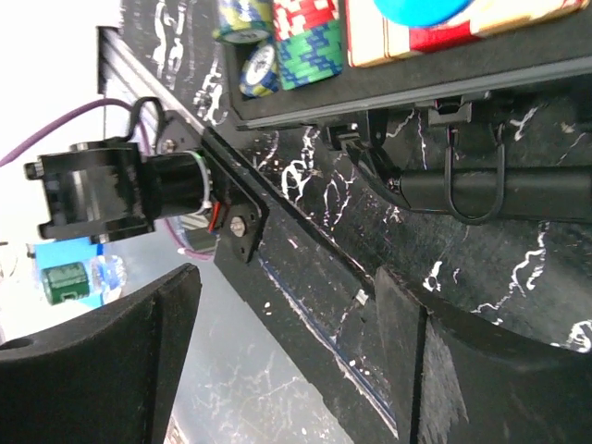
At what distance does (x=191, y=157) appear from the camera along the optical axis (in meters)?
0.395

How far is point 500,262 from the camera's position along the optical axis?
206 millimetres

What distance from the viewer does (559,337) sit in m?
0.190

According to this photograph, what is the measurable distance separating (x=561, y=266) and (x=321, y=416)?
243mm

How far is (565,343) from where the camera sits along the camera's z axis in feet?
0.618

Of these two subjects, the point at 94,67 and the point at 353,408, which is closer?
the point at 353,408

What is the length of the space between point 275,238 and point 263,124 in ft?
0.418

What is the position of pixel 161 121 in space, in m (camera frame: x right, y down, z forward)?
(-0.148, -0.110, 0.445)

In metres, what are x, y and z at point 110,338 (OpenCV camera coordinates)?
(-0.039, 0.024, 0.084)

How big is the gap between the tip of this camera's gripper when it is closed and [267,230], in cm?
21.4

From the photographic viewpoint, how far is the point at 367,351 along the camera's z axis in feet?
0.963

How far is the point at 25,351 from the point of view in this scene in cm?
7.0

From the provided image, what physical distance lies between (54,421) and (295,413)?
347 millimetres

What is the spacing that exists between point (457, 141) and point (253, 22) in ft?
0.432

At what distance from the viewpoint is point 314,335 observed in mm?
330

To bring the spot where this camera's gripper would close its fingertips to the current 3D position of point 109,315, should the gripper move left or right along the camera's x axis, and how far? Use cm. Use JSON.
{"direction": "left", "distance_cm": 4.0}

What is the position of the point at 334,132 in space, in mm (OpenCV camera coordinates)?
(21, -48, 216)

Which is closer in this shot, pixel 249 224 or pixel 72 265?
pixel 249 224

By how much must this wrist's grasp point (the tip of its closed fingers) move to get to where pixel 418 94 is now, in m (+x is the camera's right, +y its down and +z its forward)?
(0.056, -0.073, 0.019)

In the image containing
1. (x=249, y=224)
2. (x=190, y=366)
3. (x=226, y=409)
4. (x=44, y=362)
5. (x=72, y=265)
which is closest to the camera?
(x=44, y=362)

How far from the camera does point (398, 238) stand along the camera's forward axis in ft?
0.827

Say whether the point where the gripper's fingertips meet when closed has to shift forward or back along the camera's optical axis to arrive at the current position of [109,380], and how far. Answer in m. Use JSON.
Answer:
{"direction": "back", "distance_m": 0.067}

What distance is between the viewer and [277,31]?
0.206 m

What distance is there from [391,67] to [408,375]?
0.428 ft

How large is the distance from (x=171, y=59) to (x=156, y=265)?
28.8cm

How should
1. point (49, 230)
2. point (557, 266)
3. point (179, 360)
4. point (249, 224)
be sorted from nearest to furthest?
point (179, 360), point (557, 266), point (49, 230), point (249, 224)

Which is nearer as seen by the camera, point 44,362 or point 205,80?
point 44,362
